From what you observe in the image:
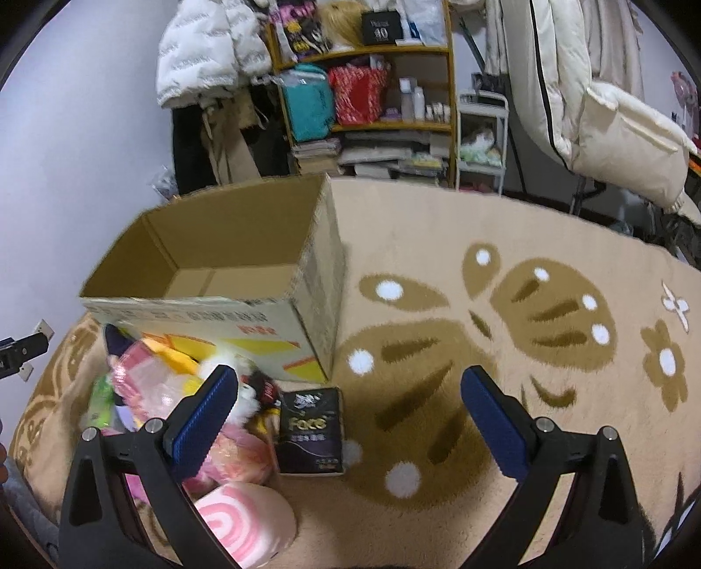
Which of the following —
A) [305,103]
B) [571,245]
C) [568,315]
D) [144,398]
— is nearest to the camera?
[144,398]

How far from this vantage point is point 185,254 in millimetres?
307

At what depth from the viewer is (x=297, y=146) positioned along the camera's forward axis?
1.016 m

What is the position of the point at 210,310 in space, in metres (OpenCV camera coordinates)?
(-0.081, 0.011, 0.141)

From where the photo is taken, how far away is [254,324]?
0.494 feet

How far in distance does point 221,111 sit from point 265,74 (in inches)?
9.42

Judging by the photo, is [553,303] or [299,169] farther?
[299,169]

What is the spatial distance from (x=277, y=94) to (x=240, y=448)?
1320 mm

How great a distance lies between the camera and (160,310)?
148 millimetres

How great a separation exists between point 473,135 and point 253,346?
1.098m

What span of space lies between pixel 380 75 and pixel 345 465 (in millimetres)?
1136

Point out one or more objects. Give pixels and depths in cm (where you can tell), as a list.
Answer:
- round pink-and-white swirl cushion (245,521)
- cluttered wooden shelf (416,125): 87.9 cm
- cream padded chair (604,118)
- hanging white puffer jacket (205,48)
- white fluffy toy (227,355): 18.0 cm

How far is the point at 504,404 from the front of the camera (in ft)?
0.243

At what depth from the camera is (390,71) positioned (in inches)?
32.47

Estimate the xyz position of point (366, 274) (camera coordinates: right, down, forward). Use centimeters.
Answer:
(1.8, -1.8, 29.6)

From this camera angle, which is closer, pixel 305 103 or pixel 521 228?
pixel 521 228

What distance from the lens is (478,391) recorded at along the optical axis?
88mm

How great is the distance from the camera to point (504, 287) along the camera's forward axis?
25.5cm
